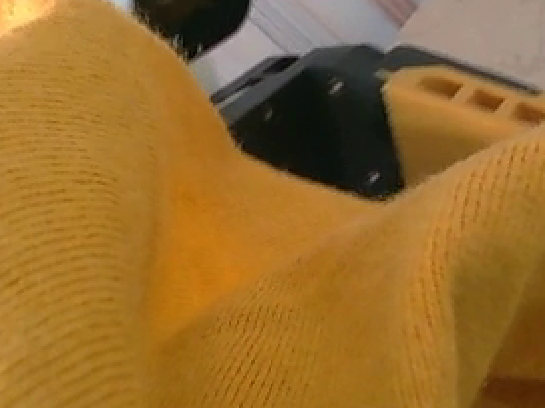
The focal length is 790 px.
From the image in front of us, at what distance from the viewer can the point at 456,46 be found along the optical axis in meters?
0.692

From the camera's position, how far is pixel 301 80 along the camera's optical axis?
197 mm

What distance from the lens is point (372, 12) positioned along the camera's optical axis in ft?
2.742

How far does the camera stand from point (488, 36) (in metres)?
0.664

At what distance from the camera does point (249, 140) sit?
0.589ft

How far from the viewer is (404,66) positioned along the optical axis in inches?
7.73

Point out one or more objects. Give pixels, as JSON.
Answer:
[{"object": "cloth", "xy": [114, 341]}]

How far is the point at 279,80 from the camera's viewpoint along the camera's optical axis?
0.197 meters

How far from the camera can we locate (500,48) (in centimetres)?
64.4

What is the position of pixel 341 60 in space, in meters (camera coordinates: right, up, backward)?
(0.018, 0.037, -0.200)
